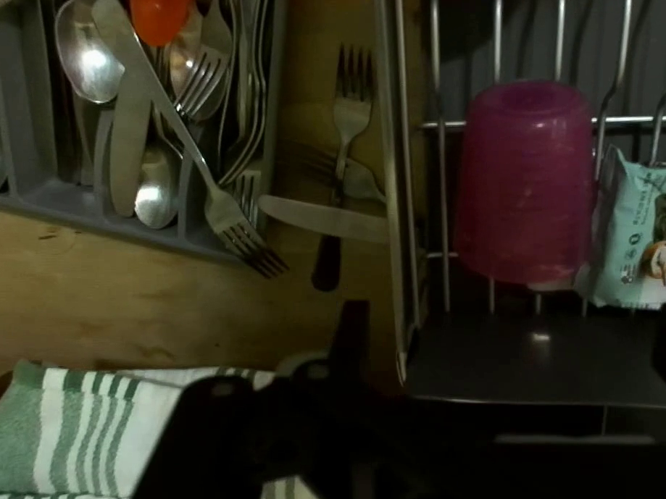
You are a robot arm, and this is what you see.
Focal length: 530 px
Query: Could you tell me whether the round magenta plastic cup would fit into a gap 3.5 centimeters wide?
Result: nope
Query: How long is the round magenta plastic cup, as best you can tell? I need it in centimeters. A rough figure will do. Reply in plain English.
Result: It comes to about 10 centimeters.
